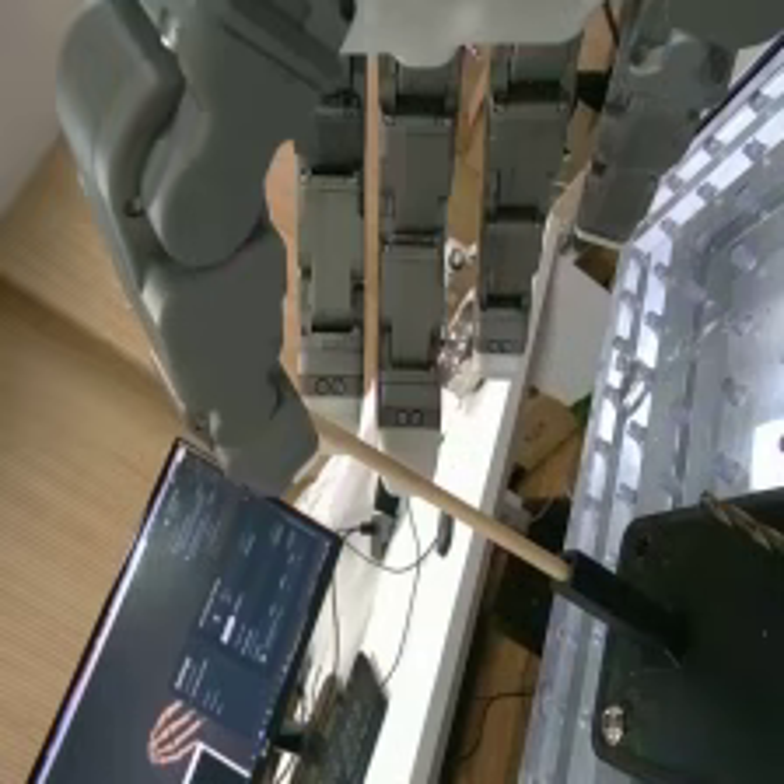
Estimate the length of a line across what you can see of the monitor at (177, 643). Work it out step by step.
Real size ≈ 31.8 cm
Edges: (105, 612), (288, 691)
Apparent size = sqrt((288 - 105)^2 + (691 - 612)^2) = 199 px
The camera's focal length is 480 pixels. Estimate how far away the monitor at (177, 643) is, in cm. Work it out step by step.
Depth = focal length * real size / apparent size = 480 * 31.8 / 199 = 76.7 cm
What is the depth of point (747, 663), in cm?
13.5
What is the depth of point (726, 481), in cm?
17.9
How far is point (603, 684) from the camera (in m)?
0.180
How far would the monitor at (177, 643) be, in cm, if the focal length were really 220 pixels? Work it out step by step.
Depth = focal length * real size / apparent size = 220 * 31.8 / 199 = 35.2 cm
